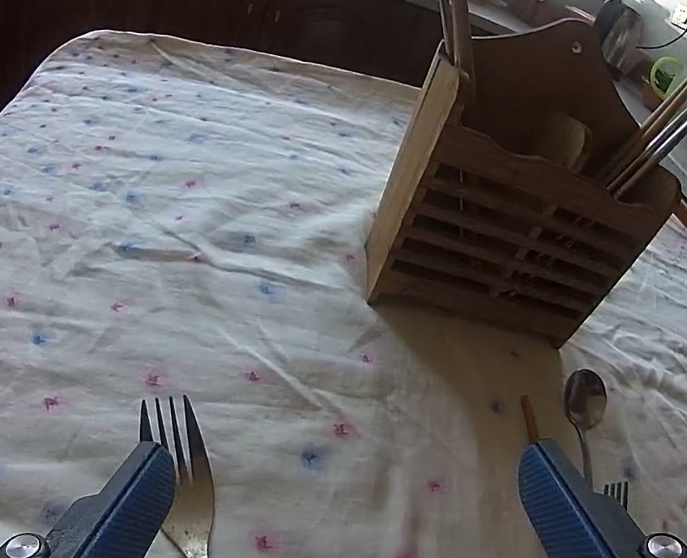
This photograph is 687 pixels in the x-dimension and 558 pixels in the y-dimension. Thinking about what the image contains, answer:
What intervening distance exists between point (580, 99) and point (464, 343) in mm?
163

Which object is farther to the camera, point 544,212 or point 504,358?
point 504,358

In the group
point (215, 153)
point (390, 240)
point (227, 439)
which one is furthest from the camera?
point (215, 153)

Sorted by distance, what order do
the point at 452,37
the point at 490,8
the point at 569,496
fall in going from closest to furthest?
the point at 569,496 → the point at 452,37 → the point at 490,8

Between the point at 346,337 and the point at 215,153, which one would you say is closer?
the point at 346,337

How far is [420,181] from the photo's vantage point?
236 millimetres

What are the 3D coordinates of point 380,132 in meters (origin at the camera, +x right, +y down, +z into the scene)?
(0.034, -0.137, 0.454)

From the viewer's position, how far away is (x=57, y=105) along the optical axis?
1.147 ft

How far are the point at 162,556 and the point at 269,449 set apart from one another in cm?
6.6

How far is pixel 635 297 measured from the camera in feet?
1.309

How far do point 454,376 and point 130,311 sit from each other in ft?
0.568

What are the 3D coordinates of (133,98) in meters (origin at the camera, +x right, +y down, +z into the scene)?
(-0.179, -0.157, 0.384)

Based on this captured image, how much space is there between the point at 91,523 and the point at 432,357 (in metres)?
0.217

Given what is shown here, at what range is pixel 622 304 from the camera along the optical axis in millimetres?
384

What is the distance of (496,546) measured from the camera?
195mm

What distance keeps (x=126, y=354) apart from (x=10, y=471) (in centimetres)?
7.8

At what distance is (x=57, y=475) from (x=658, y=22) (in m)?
2.039

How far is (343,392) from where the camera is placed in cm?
23.5

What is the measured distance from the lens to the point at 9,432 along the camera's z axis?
0.539 feet

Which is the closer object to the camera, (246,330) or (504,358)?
(246,330)

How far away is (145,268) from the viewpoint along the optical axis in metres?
0.252

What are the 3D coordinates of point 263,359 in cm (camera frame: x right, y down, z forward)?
(-3.8, 3.8, 23.4)

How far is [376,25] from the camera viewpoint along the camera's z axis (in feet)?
3.641
